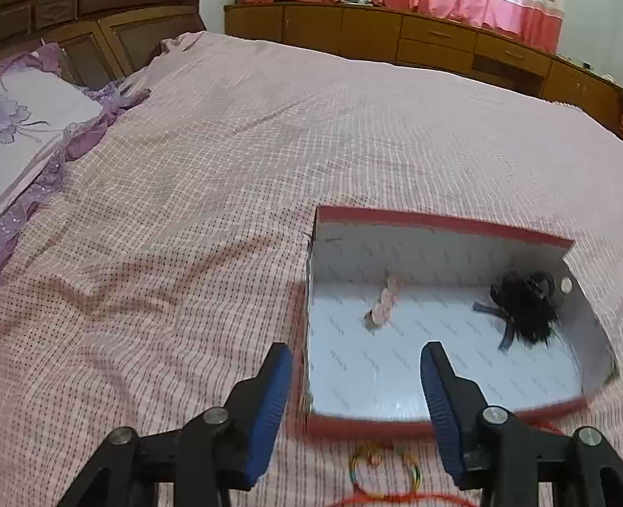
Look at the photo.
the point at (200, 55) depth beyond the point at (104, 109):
347mm
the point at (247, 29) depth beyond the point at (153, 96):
1173mm
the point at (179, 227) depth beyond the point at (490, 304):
51mm
